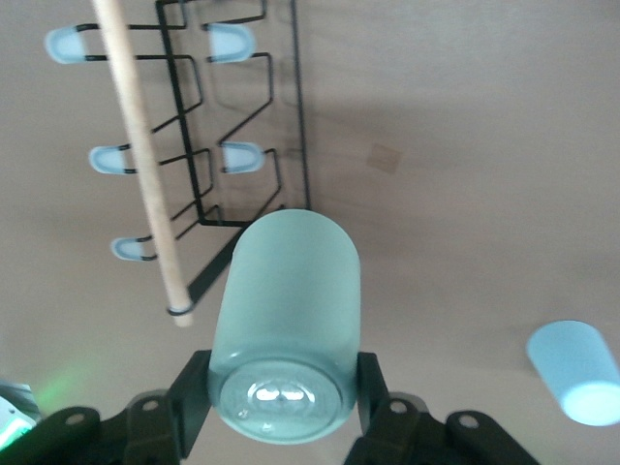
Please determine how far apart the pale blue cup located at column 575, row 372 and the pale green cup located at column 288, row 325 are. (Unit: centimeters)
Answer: About 36 cm.
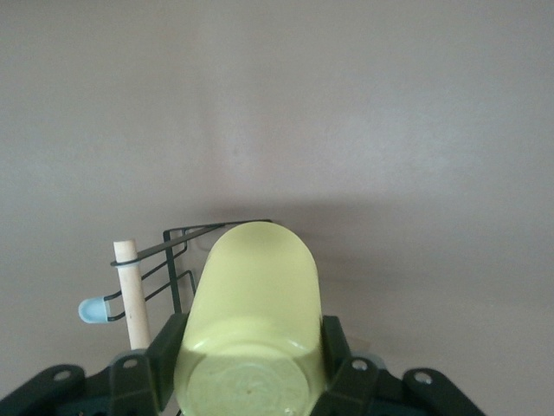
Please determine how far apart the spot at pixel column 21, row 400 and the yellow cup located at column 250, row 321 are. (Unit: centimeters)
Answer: About 7 cm.
